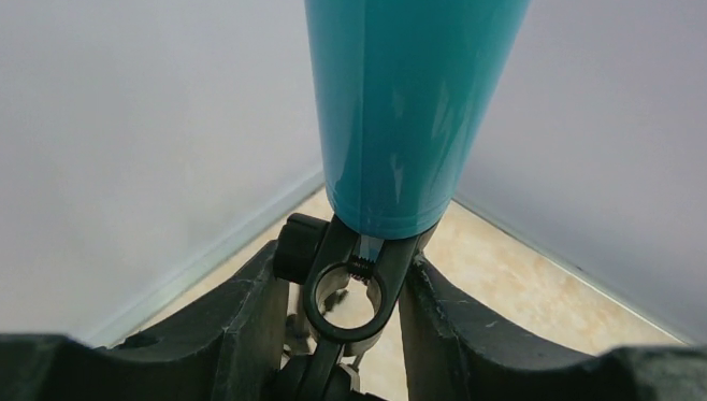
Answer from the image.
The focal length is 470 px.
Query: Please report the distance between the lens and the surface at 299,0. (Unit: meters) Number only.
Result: 0.517
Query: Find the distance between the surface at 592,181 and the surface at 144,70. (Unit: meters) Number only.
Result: 0.626
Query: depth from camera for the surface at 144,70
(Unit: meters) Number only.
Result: 0.399
